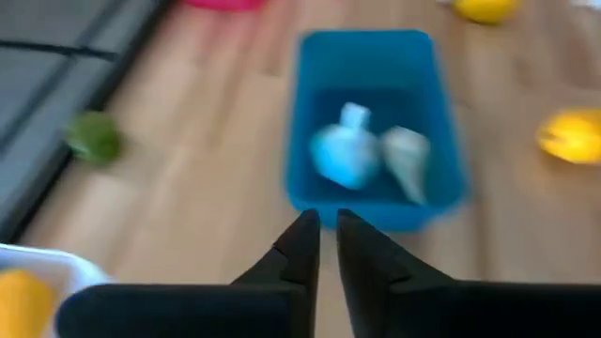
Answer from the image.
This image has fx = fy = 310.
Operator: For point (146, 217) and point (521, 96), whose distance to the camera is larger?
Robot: point (521, 96)
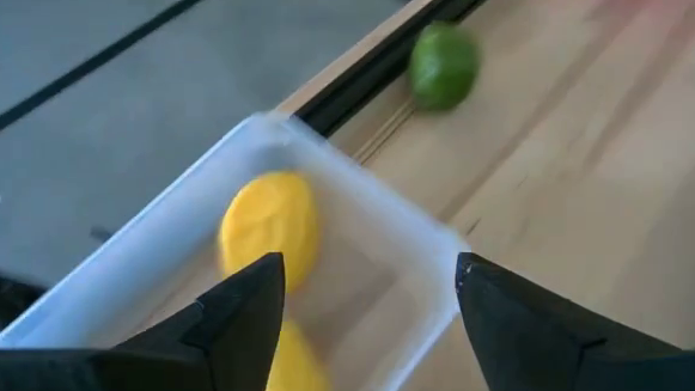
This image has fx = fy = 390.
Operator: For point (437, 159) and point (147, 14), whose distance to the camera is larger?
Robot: point (147, 14)
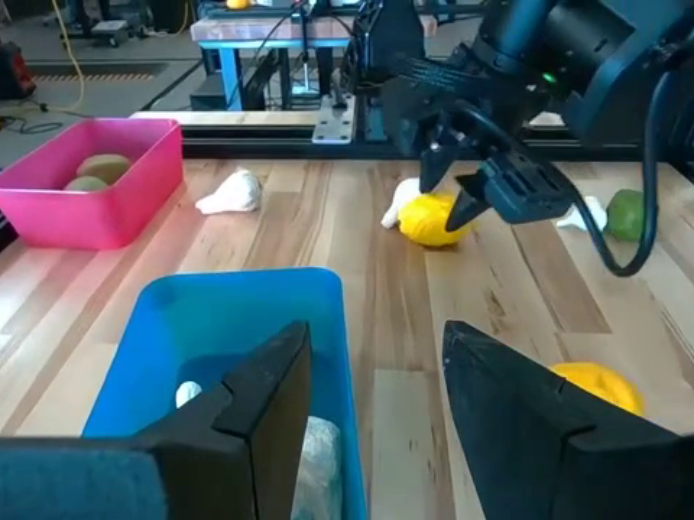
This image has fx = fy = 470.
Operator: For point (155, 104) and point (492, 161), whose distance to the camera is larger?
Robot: point (155, 104)
